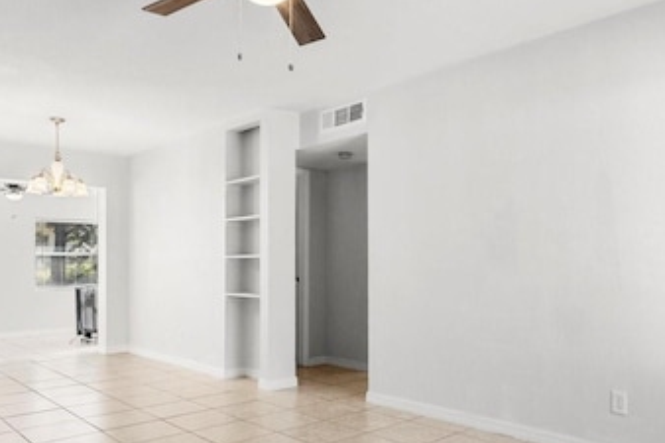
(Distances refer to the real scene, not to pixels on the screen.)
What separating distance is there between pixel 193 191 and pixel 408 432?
3.92 metres

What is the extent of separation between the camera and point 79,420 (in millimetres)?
4409

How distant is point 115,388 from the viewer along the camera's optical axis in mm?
5548

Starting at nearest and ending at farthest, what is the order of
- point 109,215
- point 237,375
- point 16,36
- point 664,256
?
point 664,256, point 16,36, point 237,375, point 109,215

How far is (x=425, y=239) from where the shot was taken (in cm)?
452

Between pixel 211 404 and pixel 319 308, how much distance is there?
8.00 ft

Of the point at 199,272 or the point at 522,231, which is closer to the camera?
the point at 522,231

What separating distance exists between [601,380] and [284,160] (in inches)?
139

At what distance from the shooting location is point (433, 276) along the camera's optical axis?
4.45m

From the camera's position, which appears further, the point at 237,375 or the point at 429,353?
the point at 237,375

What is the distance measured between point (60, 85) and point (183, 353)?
3321mm

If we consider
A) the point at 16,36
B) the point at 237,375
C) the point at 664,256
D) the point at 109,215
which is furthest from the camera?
the point at 109,215

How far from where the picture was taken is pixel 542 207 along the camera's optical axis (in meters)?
3.80

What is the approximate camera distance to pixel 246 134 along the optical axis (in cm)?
630

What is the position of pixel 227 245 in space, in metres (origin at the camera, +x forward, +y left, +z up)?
(6.12, 1.13, -0.27)

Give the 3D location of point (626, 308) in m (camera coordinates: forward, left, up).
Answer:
(3.36, -1.77, -0.53)

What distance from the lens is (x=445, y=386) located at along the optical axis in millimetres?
4295

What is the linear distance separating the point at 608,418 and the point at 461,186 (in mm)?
1868

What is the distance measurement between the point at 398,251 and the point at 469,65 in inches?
61.0

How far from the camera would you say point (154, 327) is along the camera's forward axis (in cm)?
733

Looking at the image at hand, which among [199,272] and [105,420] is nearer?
[105,420]

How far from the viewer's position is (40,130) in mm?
6547

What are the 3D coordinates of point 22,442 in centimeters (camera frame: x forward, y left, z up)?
(387, 215, -153)
